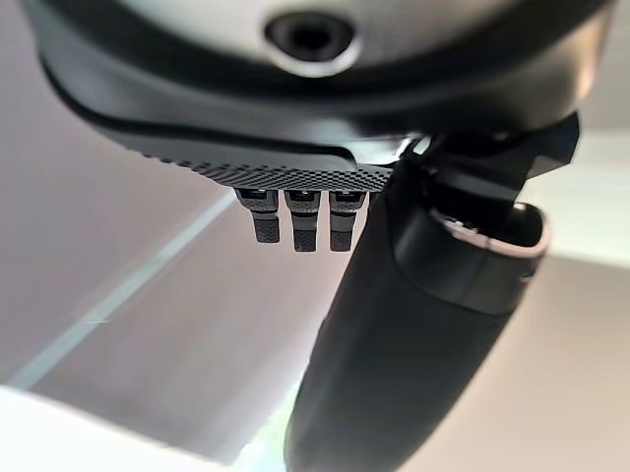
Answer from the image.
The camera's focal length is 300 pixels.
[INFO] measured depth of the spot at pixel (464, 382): 6.5 cm
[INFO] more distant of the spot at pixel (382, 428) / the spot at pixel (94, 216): the spot at pixel (94, 216)
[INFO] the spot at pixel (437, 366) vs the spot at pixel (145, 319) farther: the spot at pixel (145, 319)
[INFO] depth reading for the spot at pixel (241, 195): 12.9 cm
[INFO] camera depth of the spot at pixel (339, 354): 6.7 cm
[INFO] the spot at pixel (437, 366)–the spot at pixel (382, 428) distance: 2.2 cm
